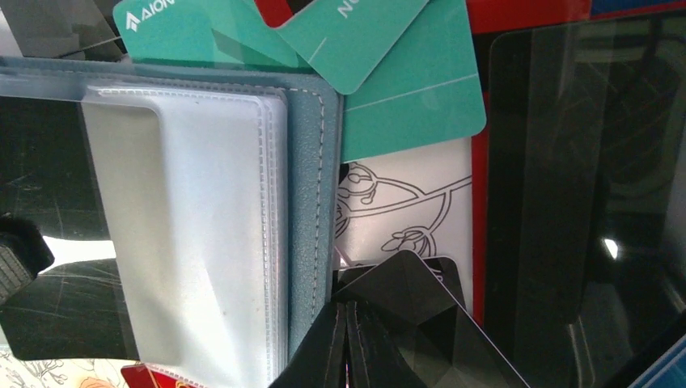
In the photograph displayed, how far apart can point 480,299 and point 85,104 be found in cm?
10.9

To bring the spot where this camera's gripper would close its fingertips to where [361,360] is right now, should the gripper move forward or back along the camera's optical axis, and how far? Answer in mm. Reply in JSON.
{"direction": "back", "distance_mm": 32}

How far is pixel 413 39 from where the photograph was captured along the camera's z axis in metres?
0.069

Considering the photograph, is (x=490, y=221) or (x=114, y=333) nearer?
(x=490, y=221)

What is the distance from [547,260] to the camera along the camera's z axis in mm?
76

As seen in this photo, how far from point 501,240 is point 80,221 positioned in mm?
112

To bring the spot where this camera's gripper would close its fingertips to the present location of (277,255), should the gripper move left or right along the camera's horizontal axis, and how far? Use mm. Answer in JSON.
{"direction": "left", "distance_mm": 19}

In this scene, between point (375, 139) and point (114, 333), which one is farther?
point (114, 333)

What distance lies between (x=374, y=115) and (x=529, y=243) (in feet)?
0.145

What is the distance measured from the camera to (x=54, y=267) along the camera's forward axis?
0.345ft

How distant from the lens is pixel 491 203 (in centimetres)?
7.6

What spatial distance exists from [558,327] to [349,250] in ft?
0.172

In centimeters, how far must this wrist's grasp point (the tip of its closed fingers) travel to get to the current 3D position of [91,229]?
7.8

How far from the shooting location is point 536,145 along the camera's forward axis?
69 mm

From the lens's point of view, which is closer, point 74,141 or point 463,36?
point 463,36

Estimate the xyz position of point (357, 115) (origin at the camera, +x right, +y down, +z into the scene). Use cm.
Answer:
(0.3, -1.8, 7.8)

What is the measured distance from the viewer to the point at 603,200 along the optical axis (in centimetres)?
6.8

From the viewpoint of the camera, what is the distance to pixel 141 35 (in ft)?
0.297

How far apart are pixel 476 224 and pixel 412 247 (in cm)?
1.7

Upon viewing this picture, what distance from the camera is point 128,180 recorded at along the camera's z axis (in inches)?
3.50

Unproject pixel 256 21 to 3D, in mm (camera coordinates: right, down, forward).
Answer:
(-20, -40, 78)

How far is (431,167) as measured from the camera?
8.0cm

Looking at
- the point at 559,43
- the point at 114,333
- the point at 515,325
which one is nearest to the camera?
the point at 559,43

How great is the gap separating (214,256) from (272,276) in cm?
1.6

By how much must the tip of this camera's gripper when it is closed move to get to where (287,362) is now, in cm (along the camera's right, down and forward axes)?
(-1.9, 1.5, 0.7)

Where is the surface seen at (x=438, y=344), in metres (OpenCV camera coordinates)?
(0.022, 0.035, 0.082)

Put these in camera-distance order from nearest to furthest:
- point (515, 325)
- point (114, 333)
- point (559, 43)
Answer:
point (559, 43), point (515, 325), point (114, 333)
